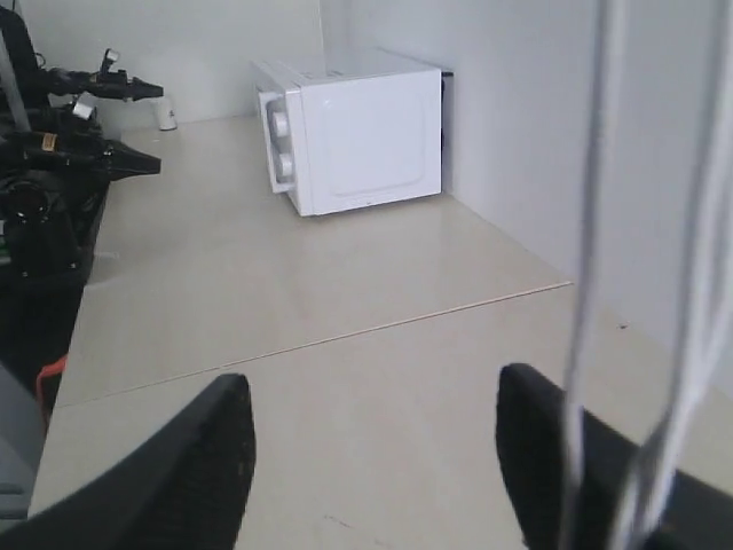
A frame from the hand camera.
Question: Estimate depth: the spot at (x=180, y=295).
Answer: Its depth is about 35.4 in.

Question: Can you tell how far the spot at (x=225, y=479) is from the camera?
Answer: Roughly 3.9 in.

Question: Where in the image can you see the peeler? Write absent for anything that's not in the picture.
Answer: absent

